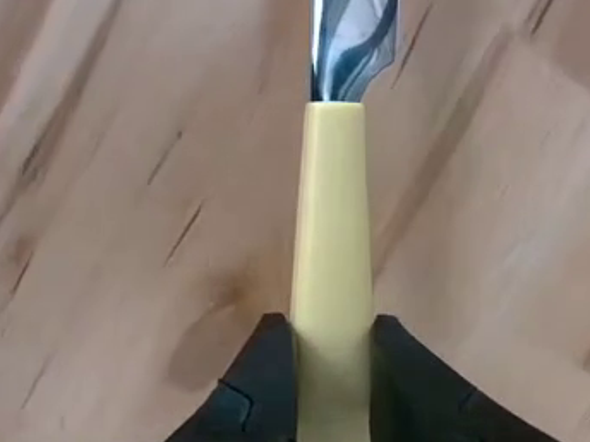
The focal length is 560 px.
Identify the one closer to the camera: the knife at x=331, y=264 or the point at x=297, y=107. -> The nearer one is the knife at x=331, y=264.
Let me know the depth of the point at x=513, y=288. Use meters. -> 0.150 m from the camera.
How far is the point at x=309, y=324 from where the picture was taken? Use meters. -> The point at x=309, y=324 sits about 0.095 m away.
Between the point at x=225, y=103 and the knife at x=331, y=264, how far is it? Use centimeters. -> 5.1 cm
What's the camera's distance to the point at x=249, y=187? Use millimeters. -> Estimated at 131 mm.
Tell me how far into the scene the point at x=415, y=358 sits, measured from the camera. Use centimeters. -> It's about 8.4 cm away.
